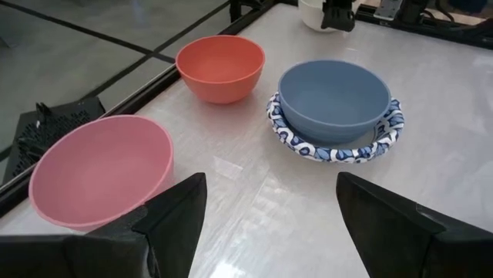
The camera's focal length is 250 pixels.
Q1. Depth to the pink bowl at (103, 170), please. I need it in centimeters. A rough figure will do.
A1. 33 centimeters

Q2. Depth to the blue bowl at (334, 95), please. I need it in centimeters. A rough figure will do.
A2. 42 centimeters

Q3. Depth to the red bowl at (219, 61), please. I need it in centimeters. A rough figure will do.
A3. 49 centimeters

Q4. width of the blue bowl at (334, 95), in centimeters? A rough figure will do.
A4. 15 centimeters

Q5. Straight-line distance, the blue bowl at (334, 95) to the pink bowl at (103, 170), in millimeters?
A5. 366 millimeters

